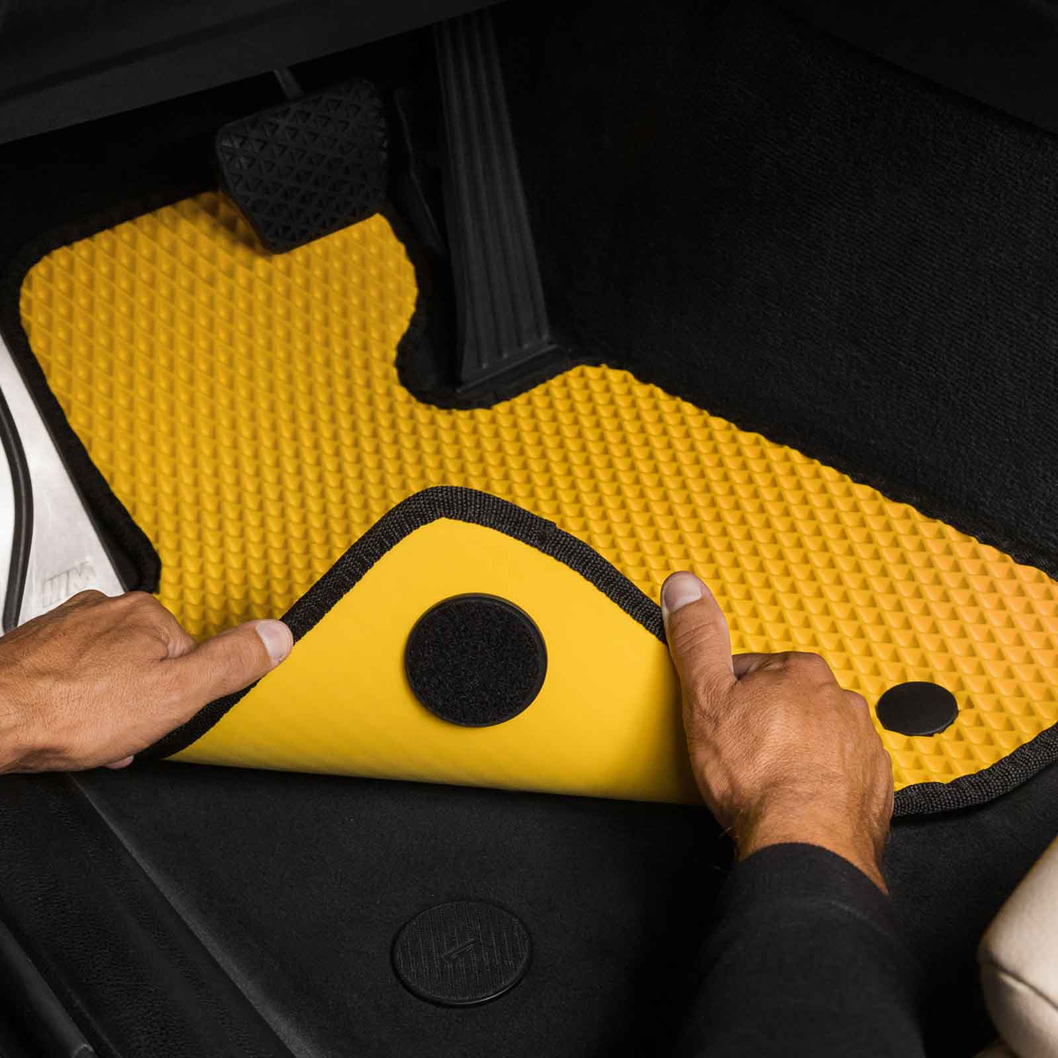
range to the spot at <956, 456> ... 91.8cm
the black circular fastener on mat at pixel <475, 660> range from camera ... 79.0cm
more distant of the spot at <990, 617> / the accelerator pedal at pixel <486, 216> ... The accelerator pedal at pixel <486, 216>
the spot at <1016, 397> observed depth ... 88.7cm
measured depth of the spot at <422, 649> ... 78.8cm
